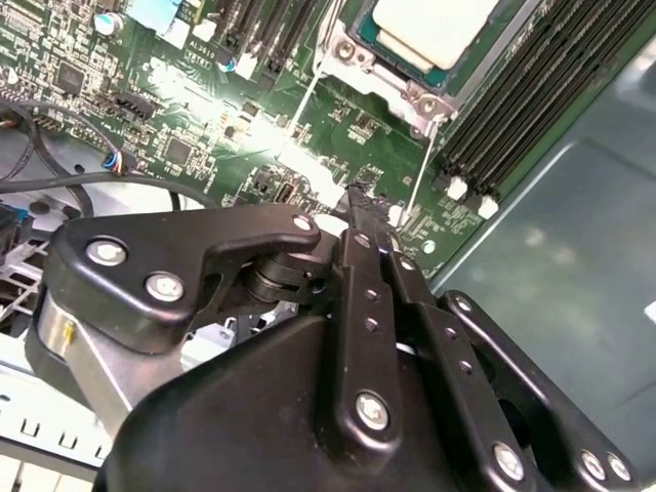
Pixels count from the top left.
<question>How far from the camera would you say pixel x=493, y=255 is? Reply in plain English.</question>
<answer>Roughly 21.2 cm from the viewpoint.</answer>
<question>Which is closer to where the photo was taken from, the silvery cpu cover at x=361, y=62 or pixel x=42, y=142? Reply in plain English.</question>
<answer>The silvery cpu cover at x=361, y=62, it seems.</answer>
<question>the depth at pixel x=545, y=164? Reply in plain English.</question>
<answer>The camera is 20.5 cm from pixel x=545, y=164.</answer>
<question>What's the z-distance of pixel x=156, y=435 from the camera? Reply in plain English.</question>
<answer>Roughly 5.1 cm.</answer>
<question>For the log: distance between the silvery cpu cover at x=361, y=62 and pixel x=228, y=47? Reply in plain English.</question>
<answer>My estimate is 5.9 cm.</answer>
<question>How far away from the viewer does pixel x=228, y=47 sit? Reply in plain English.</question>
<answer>Estimated at 17.1 cm.</answer>
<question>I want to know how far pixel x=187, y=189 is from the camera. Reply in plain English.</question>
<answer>21.4 cm.</answer>
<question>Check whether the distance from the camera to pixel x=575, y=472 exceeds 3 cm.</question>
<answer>Yep</answer>
